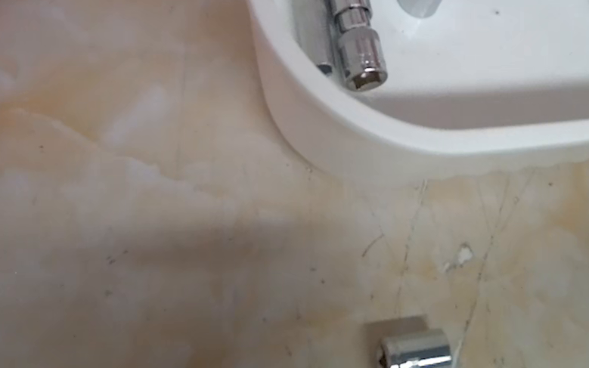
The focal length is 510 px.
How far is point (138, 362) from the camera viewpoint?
0.160m

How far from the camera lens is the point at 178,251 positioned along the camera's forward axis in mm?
170

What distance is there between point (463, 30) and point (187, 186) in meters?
0.130

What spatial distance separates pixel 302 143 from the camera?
0.536ft

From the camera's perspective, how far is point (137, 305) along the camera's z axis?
0.164m

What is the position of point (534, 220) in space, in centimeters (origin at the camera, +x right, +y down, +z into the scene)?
(9.6, 1.4, 19.2)

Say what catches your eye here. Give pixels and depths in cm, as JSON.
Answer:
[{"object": "short socket", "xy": [414, 357], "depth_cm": 15.8}, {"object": "box", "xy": [478, 138], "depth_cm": 12.0}]

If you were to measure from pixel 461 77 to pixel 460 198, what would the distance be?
50 millimetres

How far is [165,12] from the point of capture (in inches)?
7.59

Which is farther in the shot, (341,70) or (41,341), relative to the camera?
(341,70)

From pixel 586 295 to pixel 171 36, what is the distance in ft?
0.591

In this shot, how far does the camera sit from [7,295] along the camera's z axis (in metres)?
0.160

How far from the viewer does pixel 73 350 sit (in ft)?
0.520

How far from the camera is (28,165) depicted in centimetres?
17.1

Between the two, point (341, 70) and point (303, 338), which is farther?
point (341, 70)

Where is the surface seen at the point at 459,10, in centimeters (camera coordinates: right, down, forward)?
(7.5, -7.4, 21.4)

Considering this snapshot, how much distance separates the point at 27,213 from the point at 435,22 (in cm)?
16.1

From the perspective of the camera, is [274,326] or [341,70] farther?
[341,70]
